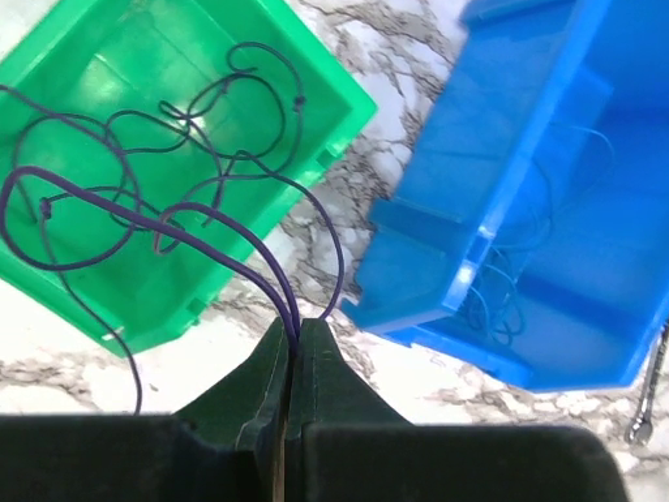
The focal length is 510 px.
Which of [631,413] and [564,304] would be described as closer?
[564,304]

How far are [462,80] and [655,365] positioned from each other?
0.348m

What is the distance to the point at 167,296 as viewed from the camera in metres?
0.249

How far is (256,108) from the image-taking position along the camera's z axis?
288mm

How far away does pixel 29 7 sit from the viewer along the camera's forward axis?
0.244 meters

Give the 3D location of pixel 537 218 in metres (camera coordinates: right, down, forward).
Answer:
(0.150, -0.024, 0.379)

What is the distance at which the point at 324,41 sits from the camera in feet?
0.979

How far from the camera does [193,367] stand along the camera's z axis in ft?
1.041

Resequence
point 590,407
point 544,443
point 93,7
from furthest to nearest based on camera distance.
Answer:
point 590,407, point 93,7, point 544,443

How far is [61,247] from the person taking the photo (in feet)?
0.877

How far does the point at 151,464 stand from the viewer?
3.1 centimetres

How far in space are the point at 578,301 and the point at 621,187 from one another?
8.2 centimetres

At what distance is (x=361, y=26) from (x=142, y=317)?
207 millimetres

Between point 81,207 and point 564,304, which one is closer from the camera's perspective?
point 81,207

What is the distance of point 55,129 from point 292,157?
0.402ft

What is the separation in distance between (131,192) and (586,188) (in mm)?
305

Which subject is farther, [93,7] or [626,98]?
[626,98]

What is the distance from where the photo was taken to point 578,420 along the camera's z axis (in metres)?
0.459

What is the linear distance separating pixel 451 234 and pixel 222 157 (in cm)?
13.4

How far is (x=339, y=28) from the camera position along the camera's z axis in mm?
300

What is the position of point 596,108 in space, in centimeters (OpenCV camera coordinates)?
(19.0, -10.3, 37.5)

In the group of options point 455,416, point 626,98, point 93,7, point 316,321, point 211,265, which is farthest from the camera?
point 455,416

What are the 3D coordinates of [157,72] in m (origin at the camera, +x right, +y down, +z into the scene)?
(-0.094, -0.094, 0.269)
